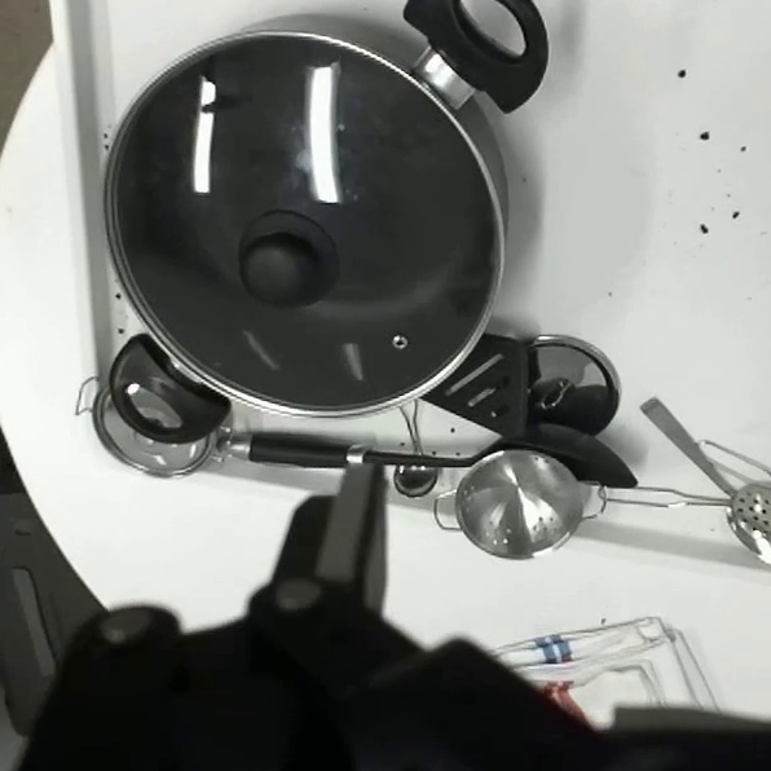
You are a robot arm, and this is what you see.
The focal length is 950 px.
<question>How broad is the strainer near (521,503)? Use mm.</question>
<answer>87mm</answer>
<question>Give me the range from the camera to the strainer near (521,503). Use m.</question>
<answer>0.697m</answer>
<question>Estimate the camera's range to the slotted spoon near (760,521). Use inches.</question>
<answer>27.8in</answer>
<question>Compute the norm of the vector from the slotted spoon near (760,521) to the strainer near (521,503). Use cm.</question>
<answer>17.9cm</answer>
